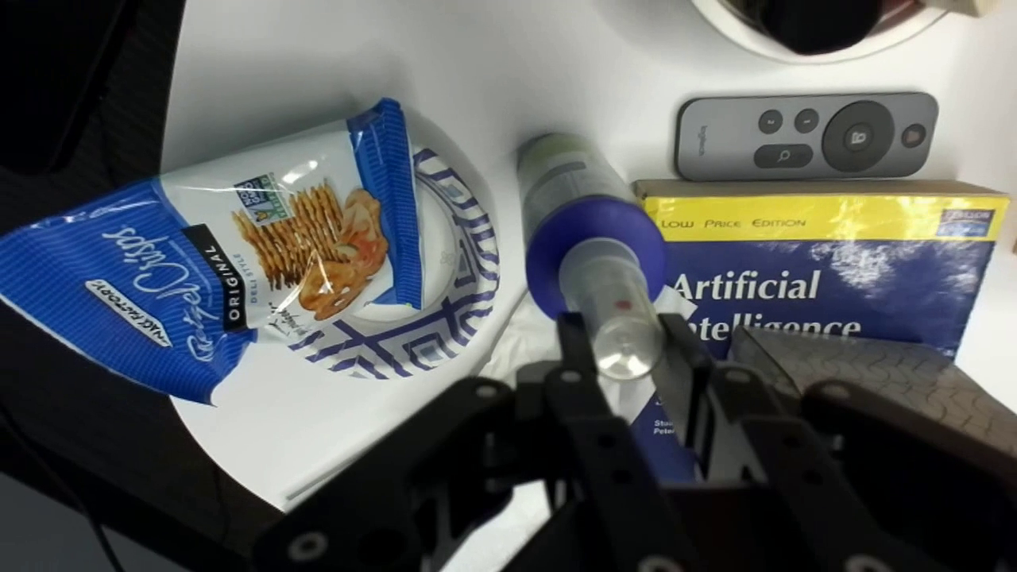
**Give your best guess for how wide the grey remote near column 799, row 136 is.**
around 0.044 metres

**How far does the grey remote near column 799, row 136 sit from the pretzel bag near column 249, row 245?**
around 0.295 metres

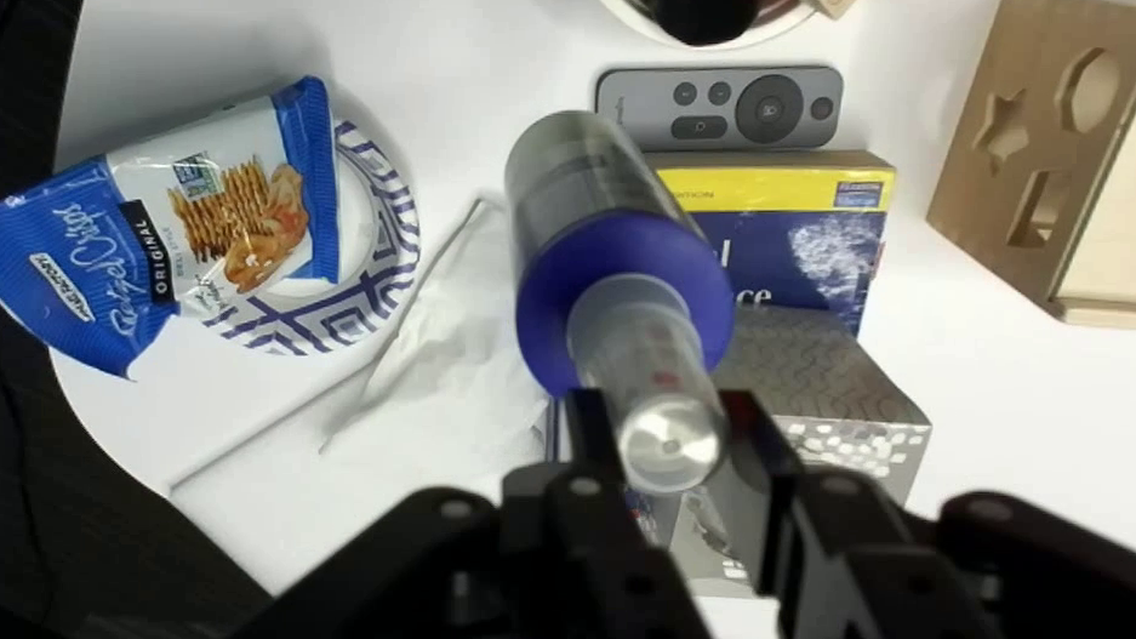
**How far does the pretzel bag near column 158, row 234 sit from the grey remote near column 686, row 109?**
around 0.293 metres

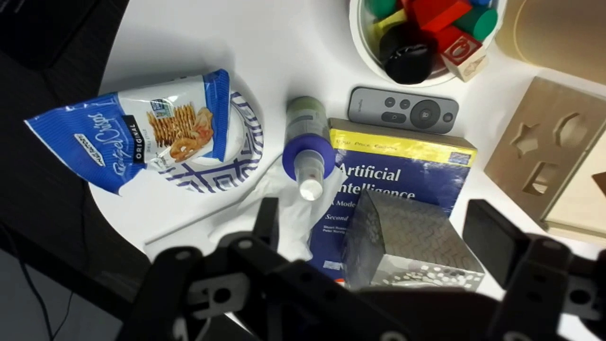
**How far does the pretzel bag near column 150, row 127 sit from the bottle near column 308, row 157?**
around 0.191 metres

